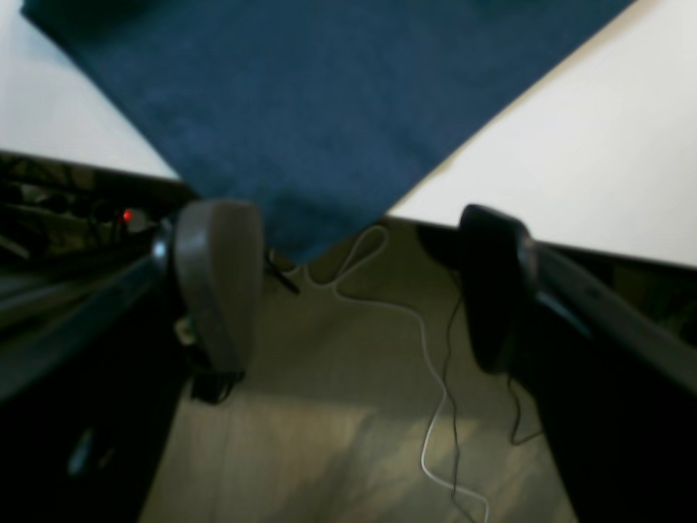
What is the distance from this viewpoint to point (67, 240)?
855 millimetres

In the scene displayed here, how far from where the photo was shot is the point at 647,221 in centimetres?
16.2

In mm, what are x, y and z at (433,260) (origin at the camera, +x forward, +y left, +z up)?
(931, -200, 2)

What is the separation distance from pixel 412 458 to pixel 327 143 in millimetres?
1032

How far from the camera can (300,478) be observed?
39.18 inches

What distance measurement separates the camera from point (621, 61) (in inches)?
5.94

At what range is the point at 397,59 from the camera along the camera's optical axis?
5.73 inches

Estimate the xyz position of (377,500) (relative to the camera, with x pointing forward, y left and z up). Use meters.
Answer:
(1.020, -0.077, -0.616)

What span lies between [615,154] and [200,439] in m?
1.038

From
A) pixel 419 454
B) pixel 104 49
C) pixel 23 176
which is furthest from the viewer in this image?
pixel 419 454

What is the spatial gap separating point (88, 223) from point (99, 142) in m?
0.797

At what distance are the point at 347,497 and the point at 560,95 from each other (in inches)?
43.04

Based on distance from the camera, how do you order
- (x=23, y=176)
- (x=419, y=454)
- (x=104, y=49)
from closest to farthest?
(x=104, y=49) → (x=23, y=176) → (x=419, y=454)

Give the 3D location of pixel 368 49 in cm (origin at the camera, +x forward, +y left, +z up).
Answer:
(14.5, -0.7, 7.7)

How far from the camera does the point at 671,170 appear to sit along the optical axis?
159 mm

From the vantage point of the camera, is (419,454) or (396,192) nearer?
(396,192)

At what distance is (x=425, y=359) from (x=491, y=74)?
887 millimetres

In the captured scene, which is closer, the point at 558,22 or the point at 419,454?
the point at 558,22

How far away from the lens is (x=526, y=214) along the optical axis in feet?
0.520

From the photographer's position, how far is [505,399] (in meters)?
0.999

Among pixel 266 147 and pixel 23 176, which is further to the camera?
pixel 23 176

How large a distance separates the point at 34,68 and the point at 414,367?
928 millimetres

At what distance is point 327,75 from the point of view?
5.76 inches
